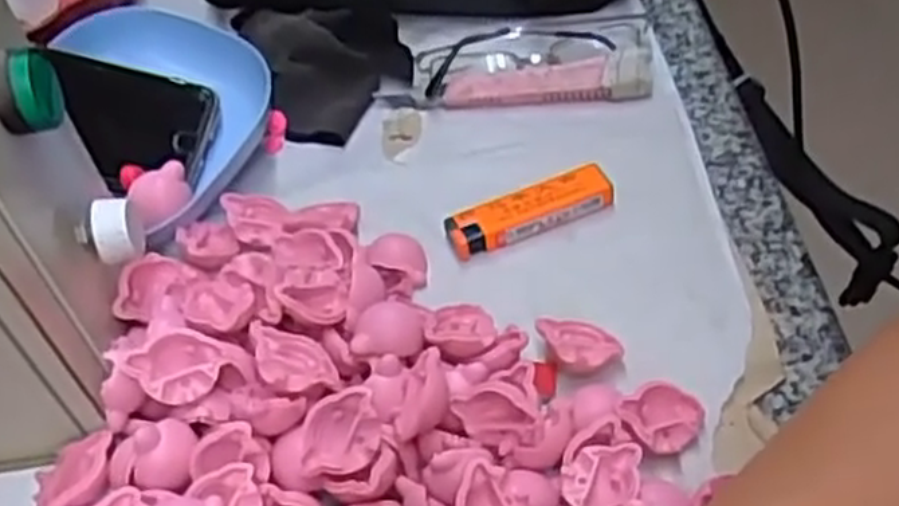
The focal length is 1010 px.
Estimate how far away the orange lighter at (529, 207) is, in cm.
48.9
